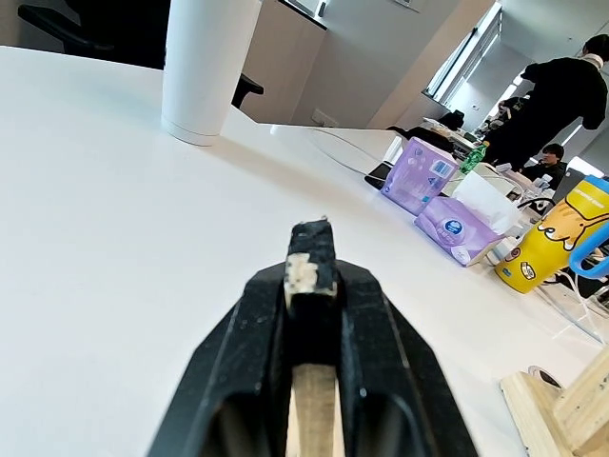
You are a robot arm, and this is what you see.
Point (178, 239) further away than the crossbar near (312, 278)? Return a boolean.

true

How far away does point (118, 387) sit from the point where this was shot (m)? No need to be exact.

0.15

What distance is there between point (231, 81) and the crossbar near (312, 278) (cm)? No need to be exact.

37

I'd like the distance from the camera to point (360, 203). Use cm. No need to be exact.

50

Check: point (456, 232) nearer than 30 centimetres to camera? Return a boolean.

false

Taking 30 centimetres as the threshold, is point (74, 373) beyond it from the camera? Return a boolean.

false

